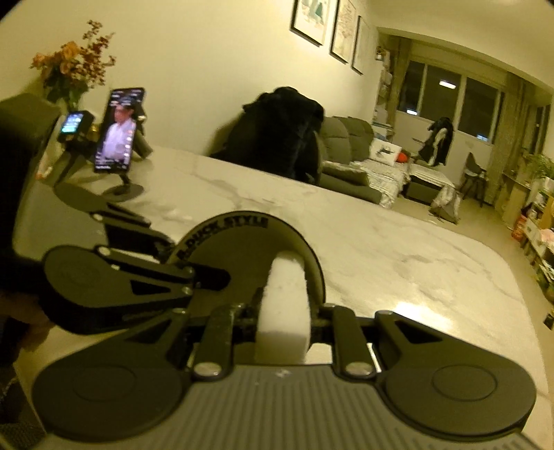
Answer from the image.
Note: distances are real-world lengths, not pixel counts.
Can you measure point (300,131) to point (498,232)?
376.8 cm
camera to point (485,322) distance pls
24.8 cm
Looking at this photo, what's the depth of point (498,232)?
298.2 cm
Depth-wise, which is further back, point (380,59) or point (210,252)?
point (380,59)
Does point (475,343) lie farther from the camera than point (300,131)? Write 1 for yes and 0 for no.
0
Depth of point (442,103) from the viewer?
405.8 cm
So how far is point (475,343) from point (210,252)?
30.3 cm
